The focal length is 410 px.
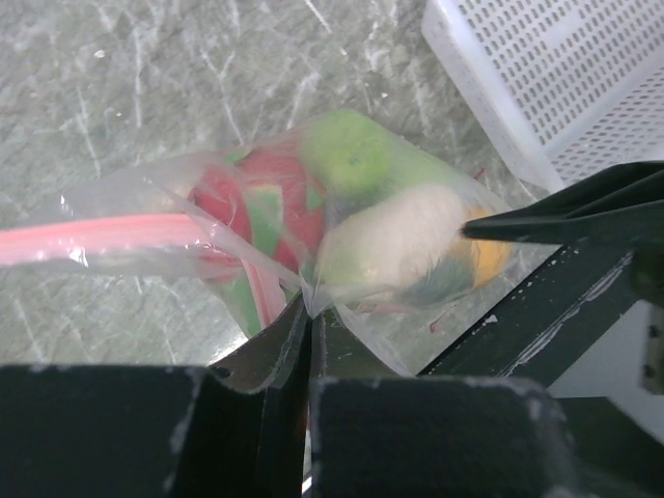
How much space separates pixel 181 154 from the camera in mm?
367

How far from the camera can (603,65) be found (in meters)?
0.442

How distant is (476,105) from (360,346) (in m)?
0.389

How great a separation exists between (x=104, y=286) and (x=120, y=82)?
0.595 ft

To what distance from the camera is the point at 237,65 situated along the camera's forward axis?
1.210 ft

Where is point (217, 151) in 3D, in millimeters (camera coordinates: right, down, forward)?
(-103, -91, 369)

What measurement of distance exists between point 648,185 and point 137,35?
1.264 ft

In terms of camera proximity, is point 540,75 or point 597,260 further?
point 597,260

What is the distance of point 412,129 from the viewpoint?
41.0 centimetres

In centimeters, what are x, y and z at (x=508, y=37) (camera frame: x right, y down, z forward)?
(18.7, -22.5, 42.2)

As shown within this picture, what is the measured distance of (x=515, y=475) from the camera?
2.9 centimetres

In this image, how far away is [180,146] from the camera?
366 millimetres

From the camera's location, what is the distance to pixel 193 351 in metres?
0.389

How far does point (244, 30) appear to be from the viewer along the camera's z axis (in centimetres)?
36.7

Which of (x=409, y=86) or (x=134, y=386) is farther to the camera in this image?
(x=409, y=86)

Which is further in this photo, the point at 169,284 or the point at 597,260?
the point at 597,260

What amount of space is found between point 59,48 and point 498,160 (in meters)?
0.426
